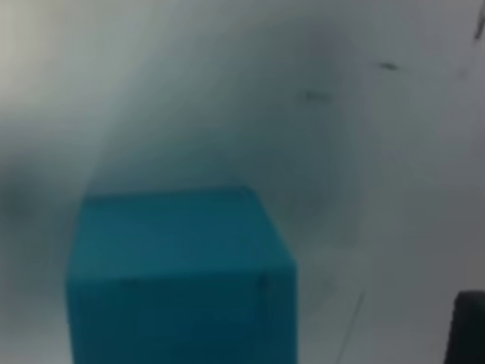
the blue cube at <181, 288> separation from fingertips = 1.8 centimetres
